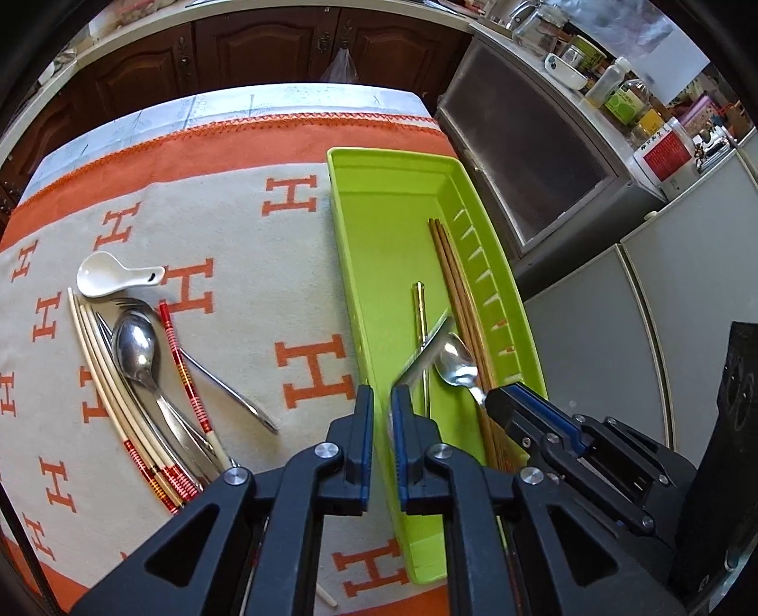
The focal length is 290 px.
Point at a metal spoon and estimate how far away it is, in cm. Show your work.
Location: (454, 364)
Edge pixels: (446, 382), (476, 364)
Apparent size = sqrt((476 - 446)**2 + (382 - 364)**2) = 35 px
Physical size ~ 2.4 cm
Depth = focal length * physical size / apparent size = 290 * 2.4 / 35 = 19.9 cm
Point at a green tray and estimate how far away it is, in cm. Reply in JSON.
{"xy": [385, 193], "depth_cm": 24.4}
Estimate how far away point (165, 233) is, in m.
0.187
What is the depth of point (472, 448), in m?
0.189
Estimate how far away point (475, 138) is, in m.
0.636
